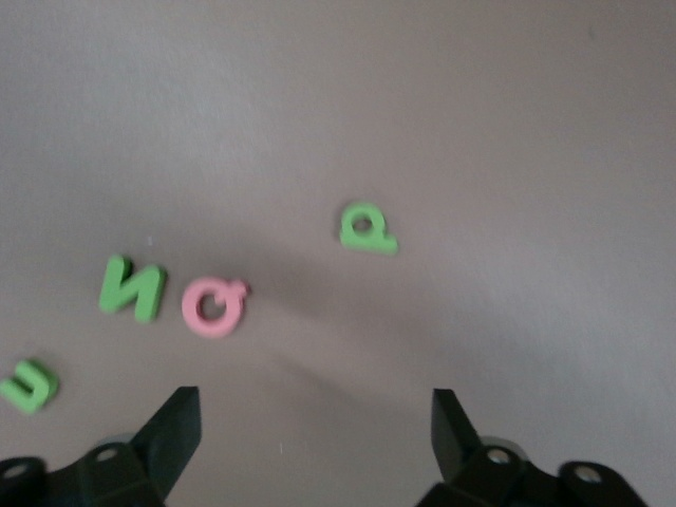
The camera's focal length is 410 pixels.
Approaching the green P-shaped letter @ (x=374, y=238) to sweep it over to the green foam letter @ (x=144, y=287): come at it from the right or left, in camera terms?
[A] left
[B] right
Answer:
B
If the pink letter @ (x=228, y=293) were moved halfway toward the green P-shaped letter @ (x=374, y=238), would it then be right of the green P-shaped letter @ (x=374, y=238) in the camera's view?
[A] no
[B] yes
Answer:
A
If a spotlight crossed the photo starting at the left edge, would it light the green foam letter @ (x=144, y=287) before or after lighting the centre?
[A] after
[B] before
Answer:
B
